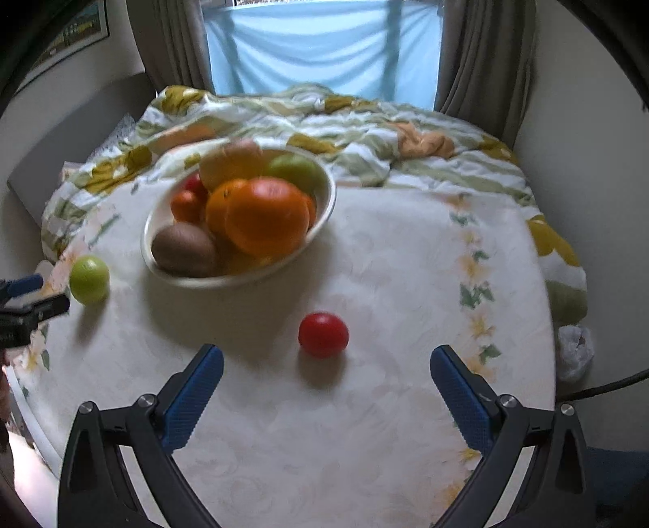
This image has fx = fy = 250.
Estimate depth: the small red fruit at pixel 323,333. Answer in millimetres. Around 154 mm.
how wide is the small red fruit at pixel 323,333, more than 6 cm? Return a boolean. False
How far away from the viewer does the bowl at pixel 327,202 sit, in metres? I'd say 0.207 m.
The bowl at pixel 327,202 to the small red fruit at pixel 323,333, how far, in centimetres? Close to 11.2 cm.
